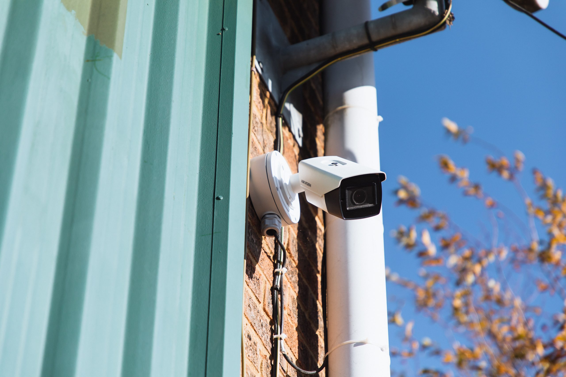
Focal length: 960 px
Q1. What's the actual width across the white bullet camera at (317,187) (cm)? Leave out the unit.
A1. 11.2

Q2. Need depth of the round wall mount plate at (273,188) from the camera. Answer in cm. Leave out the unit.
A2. 167.2

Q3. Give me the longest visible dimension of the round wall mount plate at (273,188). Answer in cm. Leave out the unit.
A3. 12.9

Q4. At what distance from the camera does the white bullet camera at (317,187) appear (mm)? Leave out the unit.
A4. 1636

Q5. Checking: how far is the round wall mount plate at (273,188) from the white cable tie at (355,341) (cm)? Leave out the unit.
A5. 33.6

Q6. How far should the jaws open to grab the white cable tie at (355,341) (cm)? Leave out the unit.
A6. 0.4

